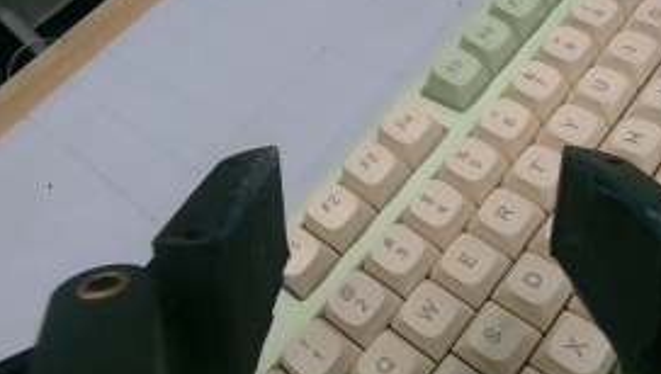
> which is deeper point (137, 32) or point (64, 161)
point (137, 32)
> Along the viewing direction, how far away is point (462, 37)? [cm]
19.0
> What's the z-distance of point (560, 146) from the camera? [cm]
15.9
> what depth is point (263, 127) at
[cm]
26.3
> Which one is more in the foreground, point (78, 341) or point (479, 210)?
point (78, 341)
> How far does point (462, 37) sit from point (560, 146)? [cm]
5.7
